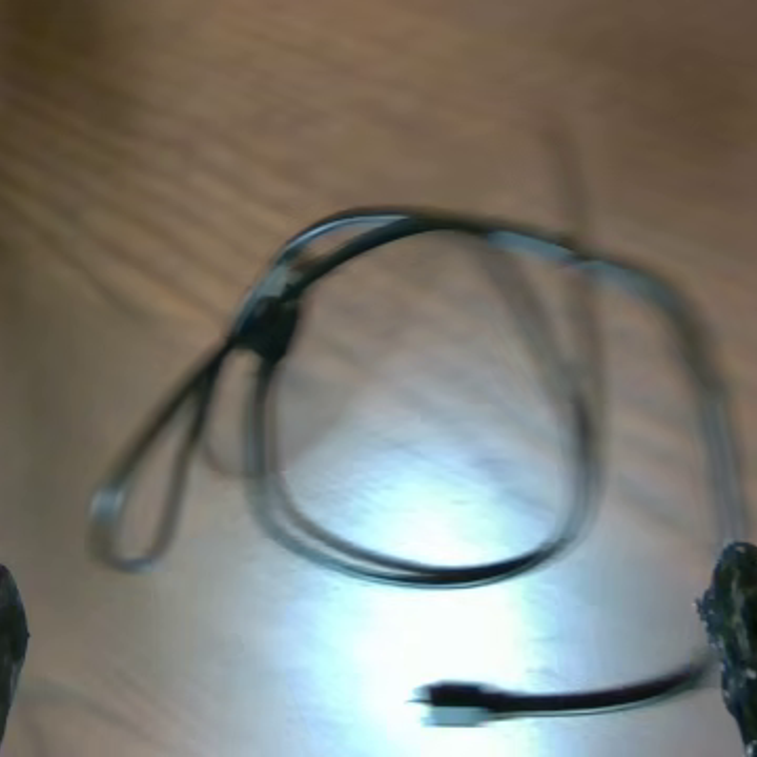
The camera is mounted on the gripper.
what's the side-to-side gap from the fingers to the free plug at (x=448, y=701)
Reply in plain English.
That's 0.036 meters right.

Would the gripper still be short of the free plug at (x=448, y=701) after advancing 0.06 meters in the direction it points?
Yes.

